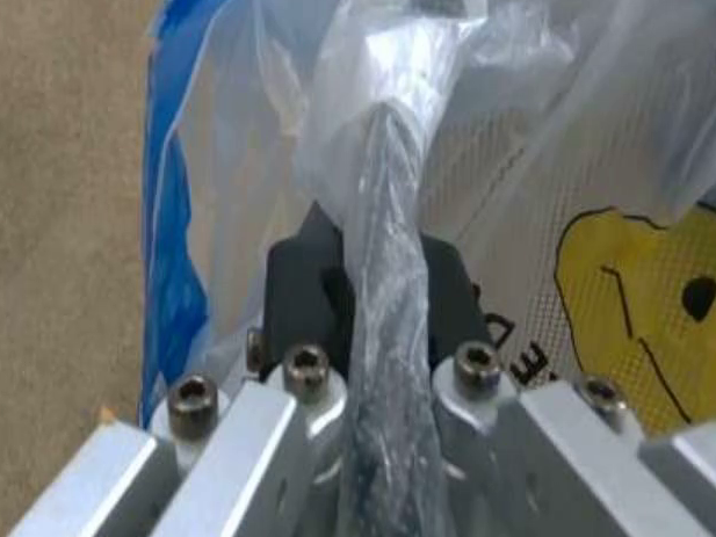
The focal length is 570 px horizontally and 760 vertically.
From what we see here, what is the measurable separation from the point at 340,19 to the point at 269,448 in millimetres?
84

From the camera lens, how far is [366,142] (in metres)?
0.119

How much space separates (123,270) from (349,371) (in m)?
0.402

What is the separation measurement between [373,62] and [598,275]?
0.145 metres

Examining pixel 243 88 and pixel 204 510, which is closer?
pixel 204 510

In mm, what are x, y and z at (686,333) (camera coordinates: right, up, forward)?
(124, -18, 226)

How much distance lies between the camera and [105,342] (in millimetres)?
432

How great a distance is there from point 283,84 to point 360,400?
8.5cm

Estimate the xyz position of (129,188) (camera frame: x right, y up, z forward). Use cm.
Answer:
(-20.1, 5.3, 48.2)

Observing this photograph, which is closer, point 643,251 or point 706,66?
point 706,66

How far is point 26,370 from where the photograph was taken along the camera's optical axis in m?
0.397

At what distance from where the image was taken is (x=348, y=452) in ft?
0.325

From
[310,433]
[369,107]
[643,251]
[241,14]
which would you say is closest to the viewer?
[310,433]

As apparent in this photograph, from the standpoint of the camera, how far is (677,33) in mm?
180

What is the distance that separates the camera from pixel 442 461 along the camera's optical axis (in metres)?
0.099

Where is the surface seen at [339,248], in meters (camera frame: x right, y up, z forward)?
(-0.004, 0.003, 0.123)

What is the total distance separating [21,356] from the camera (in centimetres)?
39.8

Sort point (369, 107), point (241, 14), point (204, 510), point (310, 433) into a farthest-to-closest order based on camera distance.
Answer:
point (241, 14) > point (369, 107) > point (310, 433) > point (204, 510)

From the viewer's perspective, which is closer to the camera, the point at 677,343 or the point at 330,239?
the point at 330,239

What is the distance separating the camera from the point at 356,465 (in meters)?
0.098

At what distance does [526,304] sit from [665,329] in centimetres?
5.1

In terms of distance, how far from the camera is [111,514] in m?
0.073

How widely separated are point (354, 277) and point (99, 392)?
370 millimetres
